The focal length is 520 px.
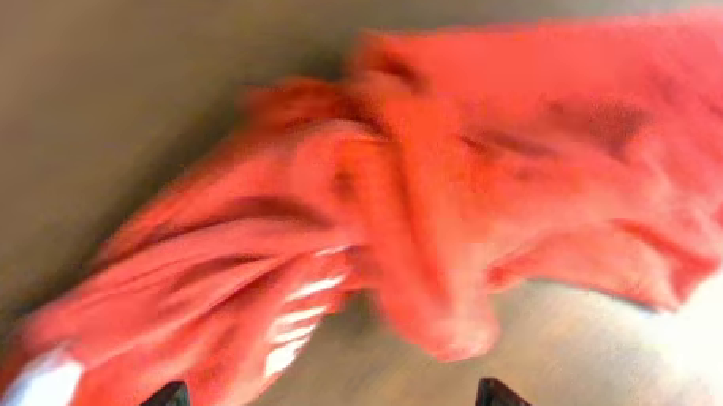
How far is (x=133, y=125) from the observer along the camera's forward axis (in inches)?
12.10

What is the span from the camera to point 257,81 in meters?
0.319

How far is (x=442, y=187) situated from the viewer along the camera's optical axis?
10.47 inches

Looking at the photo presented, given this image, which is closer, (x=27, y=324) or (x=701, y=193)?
(x=27, y=324)

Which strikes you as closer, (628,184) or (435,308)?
(435,308)

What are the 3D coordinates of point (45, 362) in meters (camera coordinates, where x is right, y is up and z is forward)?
(-0.165, -0.083, 0.255)

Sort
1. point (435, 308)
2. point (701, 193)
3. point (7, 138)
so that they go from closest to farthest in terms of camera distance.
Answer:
point (435, 308), point (7, 138), point (701, 193)

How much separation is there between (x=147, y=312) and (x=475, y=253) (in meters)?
0.176

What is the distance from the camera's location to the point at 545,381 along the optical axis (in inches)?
13.55

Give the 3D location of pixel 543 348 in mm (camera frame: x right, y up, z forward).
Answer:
(121, -97, 344)

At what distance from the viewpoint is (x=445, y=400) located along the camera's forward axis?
0.334 meters

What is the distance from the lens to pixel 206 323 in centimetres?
27.1

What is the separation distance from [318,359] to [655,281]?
0.739ft

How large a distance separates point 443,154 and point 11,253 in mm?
260

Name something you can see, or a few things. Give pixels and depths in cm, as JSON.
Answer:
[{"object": "shirt", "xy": [464, 210], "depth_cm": 27.4}]

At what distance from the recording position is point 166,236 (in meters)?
0.272

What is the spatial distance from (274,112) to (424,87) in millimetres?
89

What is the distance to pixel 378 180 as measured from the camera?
252 mm
